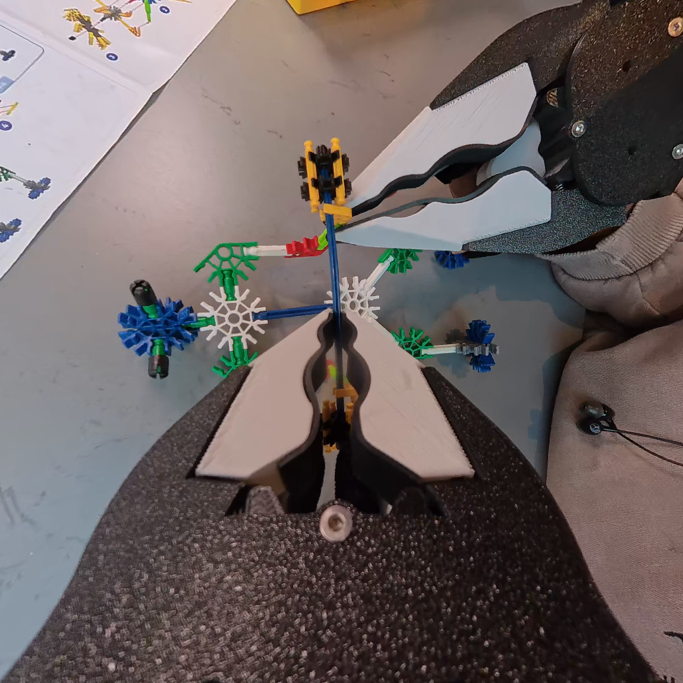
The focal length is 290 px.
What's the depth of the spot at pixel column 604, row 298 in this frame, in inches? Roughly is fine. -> 9 inches
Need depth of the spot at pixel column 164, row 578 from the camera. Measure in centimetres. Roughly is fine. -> 5 centimetres
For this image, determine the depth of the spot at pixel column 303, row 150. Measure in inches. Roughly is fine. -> 9 inches
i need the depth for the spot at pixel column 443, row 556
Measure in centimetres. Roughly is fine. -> 5 centimetres
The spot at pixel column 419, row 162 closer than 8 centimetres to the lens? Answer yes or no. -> No
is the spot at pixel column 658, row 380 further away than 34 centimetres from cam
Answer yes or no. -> No
